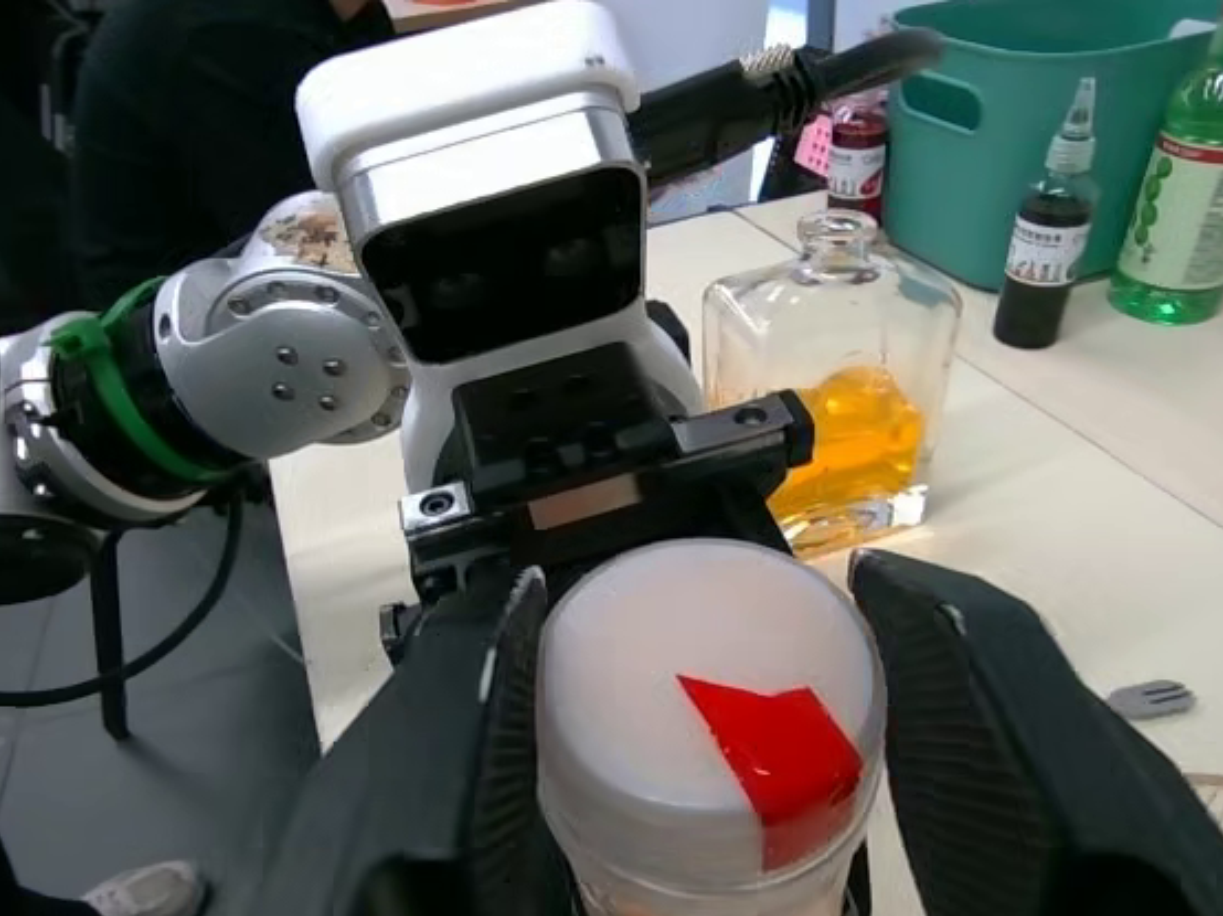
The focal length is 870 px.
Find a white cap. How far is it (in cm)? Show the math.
Position in the image: (707, 705)
Edge pixels: (711, 544), (711, 914)
Span in pixels = 914 - 544 = 370 px
Real span ~ 3.9 cm
Distance = focal length * real span / span in pixels = 870 * 3.9 / 370 = 9.2 cm
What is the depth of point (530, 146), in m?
0.110
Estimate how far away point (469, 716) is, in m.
0.067
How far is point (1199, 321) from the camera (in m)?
0.528
